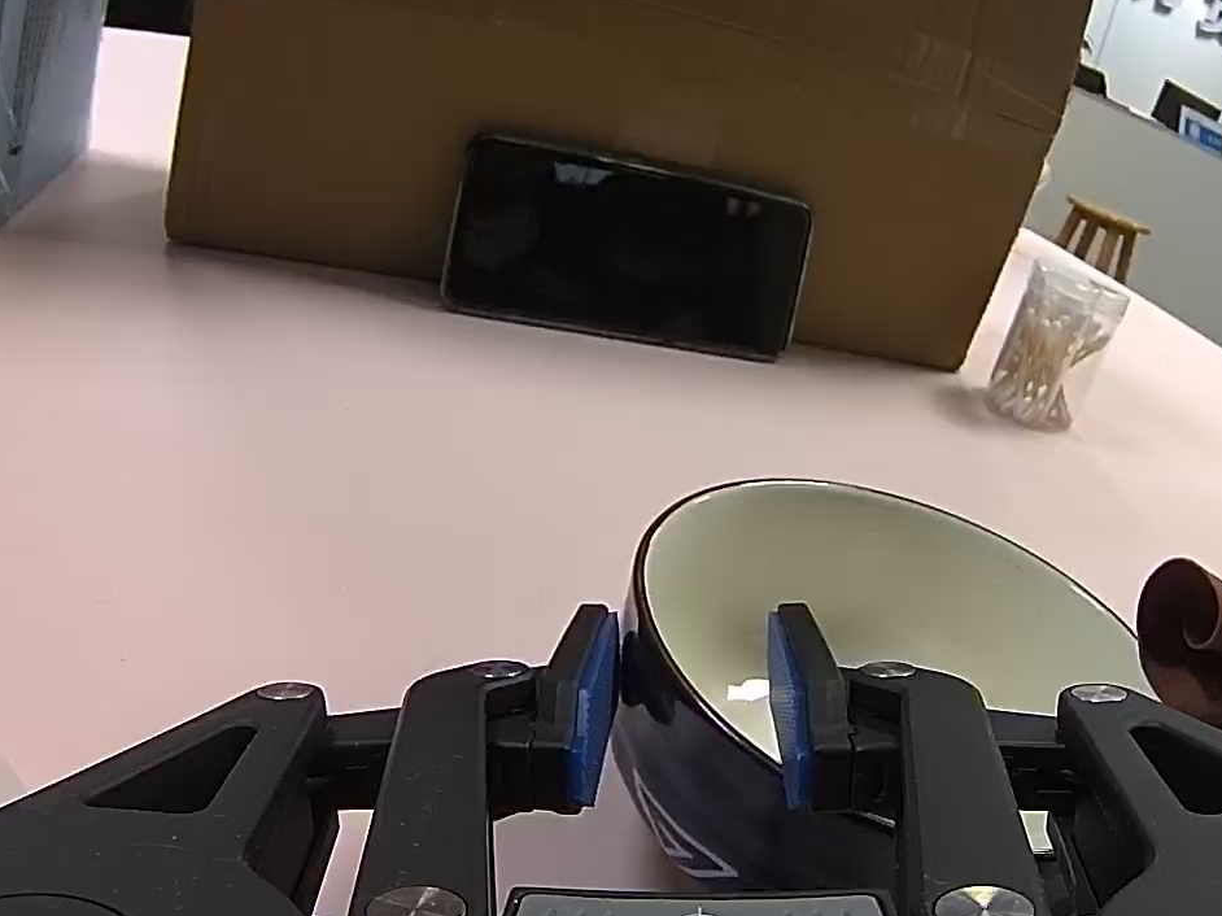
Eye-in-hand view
Moving the bowl seen at (899, 583) toward the phone: is that a move to the left or to the right in this view?
left
I'm curious, is the phone wider than 0.1 m? (Y/N)
N
The phone won't move. To reach it, does the bowl seen at (899, 583) go up or down in the image?
up
Along the camera's depth axis, is the bowl seen at (899, 583) farther or closer than the phone?
closer
